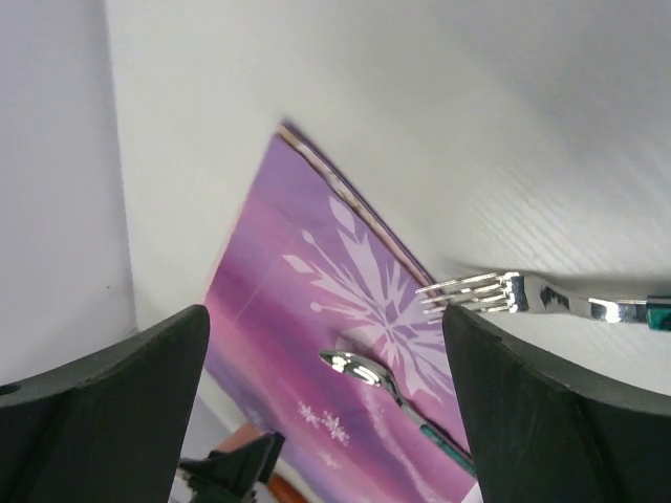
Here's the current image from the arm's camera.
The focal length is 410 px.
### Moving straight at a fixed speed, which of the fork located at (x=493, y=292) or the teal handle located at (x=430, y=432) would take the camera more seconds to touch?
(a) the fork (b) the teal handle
b

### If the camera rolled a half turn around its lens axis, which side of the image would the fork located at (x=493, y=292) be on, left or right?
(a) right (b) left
b

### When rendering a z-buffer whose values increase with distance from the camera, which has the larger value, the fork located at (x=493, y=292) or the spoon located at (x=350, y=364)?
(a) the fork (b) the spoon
b

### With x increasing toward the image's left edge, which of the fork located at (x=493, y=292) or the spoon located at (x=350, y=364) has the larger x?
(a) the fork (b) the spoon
b

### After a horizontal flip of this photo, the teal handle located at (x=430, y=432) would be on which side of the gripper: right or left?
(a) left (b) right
a

